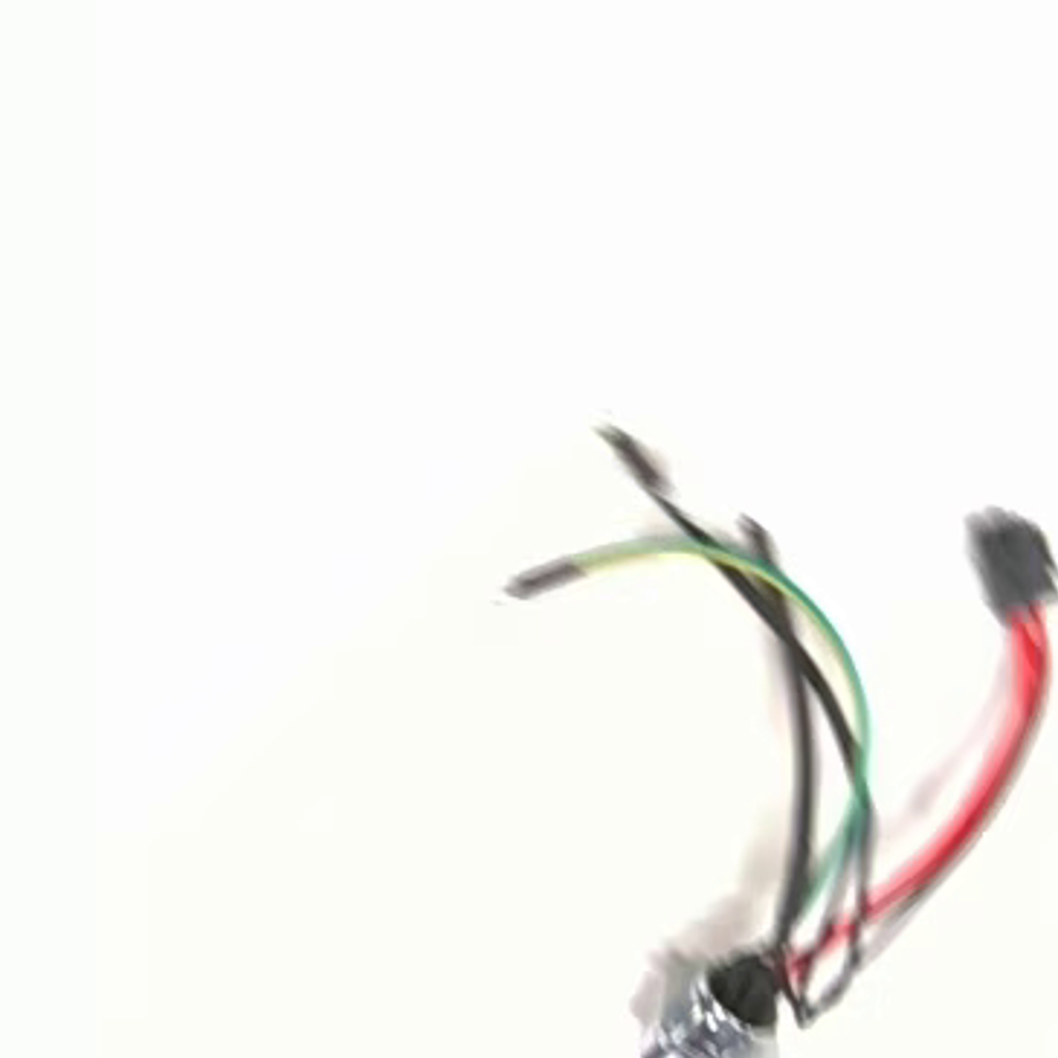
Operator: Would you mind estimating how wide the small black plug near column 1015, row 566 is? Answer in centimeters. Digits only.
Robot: 1.9
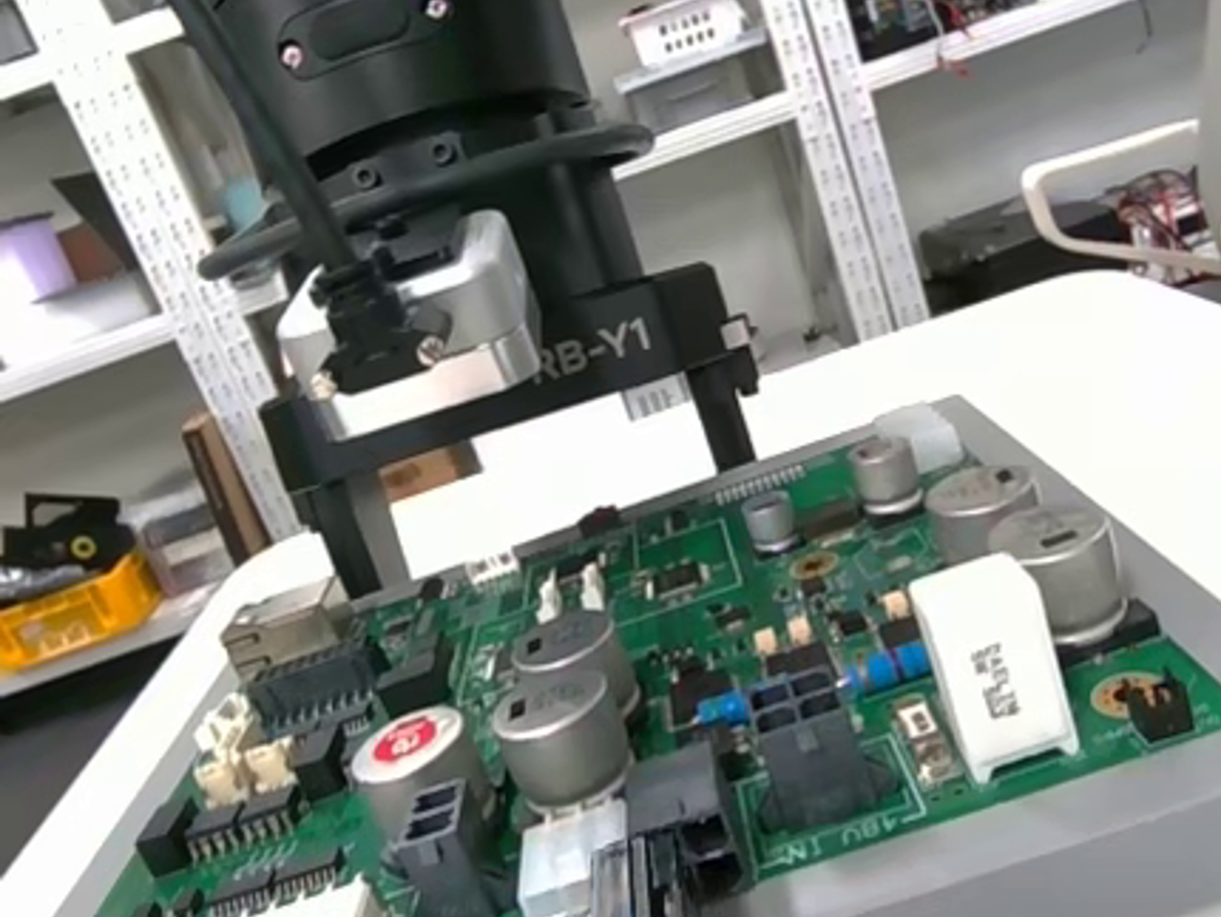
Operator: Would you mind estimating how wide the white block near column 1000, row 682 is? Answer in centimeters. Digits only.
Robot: 1.6
